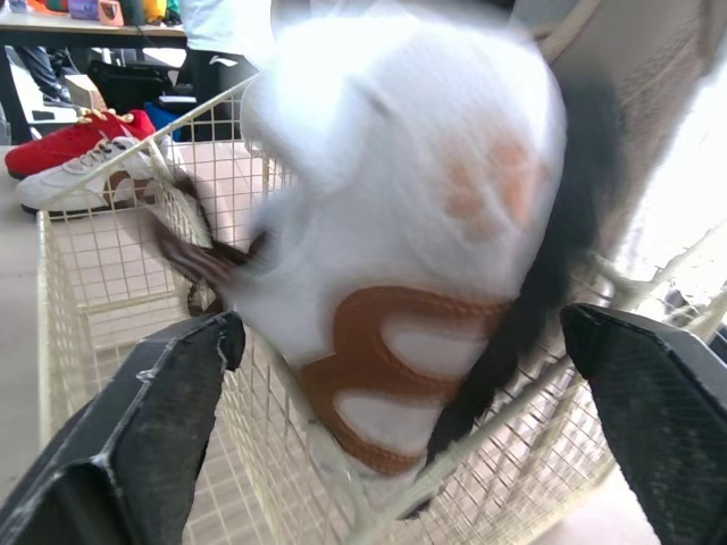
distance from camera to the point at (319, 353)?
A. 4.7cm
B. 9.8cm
B
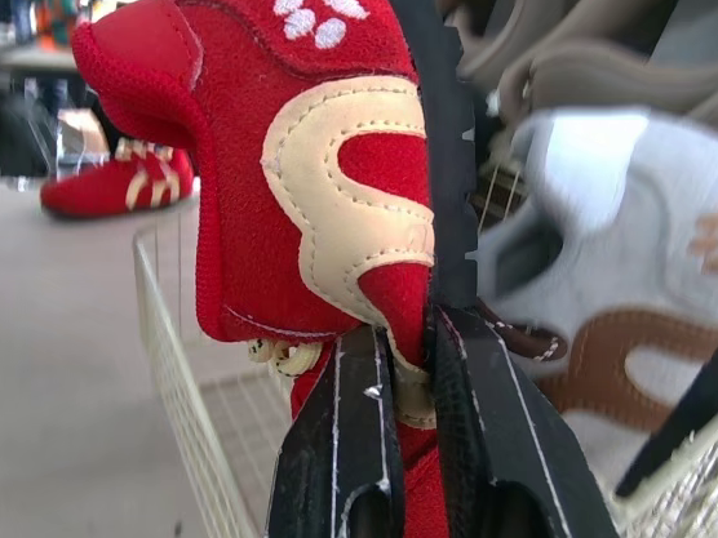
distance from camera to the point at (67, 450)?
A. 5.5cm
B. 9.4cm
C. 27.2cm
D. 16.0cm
C
